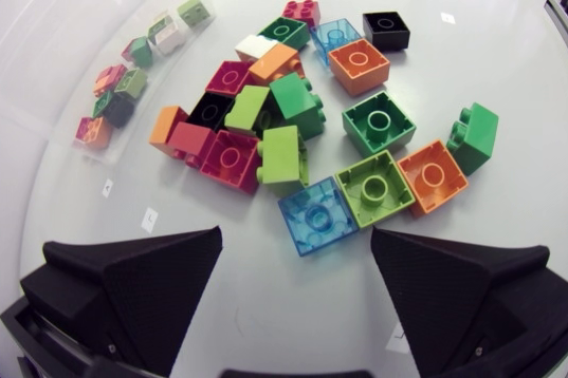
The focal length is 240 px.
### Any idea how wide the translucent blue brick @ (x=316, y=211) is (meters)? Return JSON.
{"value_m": 0.032}

